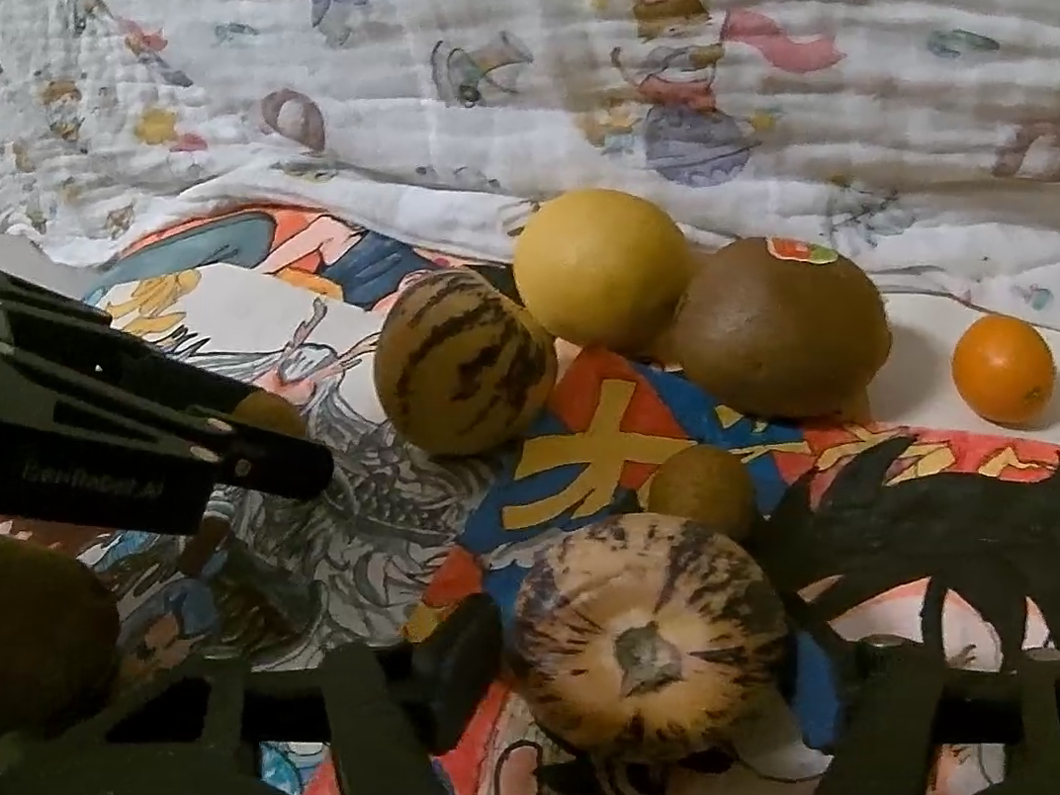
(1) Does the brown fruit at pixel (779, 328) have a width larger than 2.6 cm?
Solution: Yep
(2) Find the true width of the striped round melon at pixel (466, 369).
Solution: 5.1 cm
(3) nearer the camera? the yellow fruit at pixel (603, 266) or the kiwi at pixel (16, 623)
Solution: The kiwi
